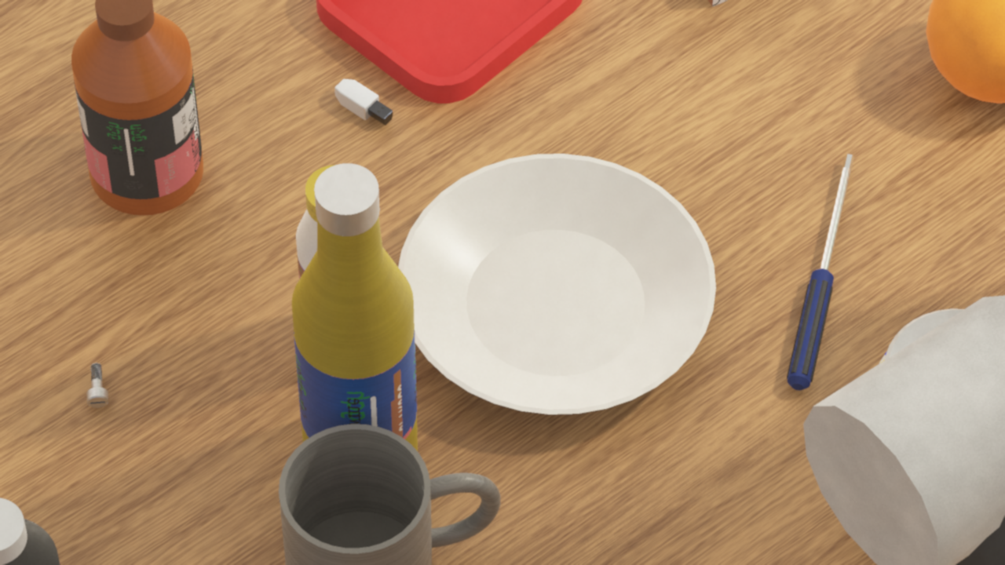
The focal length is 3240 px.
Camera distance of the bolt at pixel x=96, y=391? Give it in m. 1.71 meters
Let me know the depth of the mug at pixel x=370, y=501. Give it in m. 1.67 meters
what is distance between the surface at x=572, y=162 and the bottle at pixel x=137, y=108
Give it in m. 0.24 meters
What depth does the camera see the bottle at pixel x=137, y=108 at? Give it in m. 1.71 meters
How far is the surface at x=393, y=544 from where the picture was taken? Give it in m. 1.58 meters
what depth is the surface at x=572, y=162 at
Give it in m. 1.79 meters
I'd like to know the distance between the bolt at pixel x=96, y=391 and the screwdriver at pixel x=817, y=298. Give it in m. 0.39 meters
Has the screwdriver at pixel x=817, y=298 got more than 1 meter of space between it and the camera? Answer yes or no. Yes
